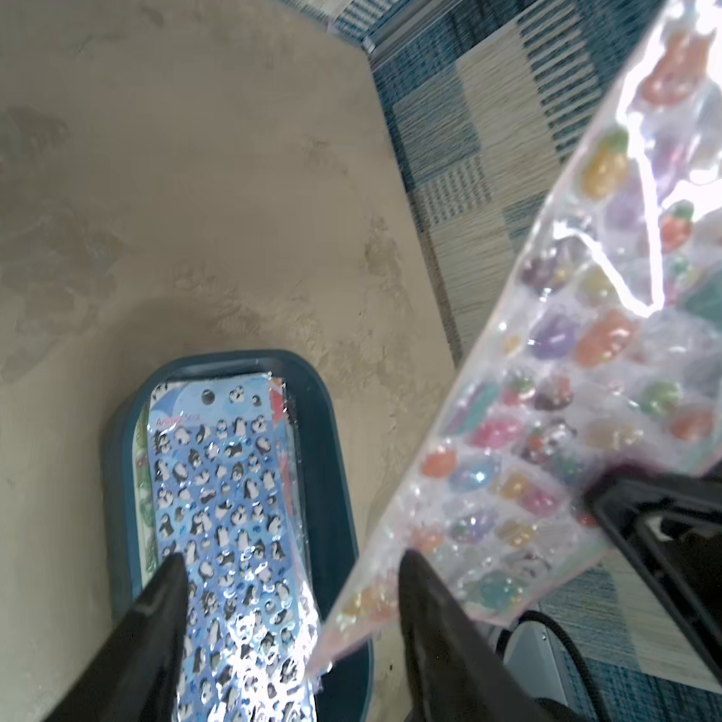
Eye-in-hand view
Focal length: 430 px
On the wrist camera, does the arm need to shift up or down to be pointed dead at the held sheet at (635, 350)? Reply in plain English.

In the wrist camera frame, the gripper points at the held sheet at (635, 350) by going up.

Still short of the held sheet at (635, 350) after the jaws advance 62 mm straight ahead?

No

Estimate how much forward motion is left before the fingertips draw level with the blue penguin sheet at (227, 484). (in millimetres) Reply in plain English.

For the fingertips to be even with the blue penguin sheet at (227, 484), the arm must advance 146 mm.

Relative to the gripper, how far over to the left or right is the held sheet at (635, 350)? (in millimetres) Reply in plain English.

The lateral shift required before the jaws line up with the held sheet at (635, 350) is 84 mm to the right.

Sideways move to line up with the blue penguin sheet at (227, 484), please. (in millimetres) Reply in plain English.

The left/right gap between the gripper fingers and the blue penguin sheet at (227, 484) measures 45 mm to the left.

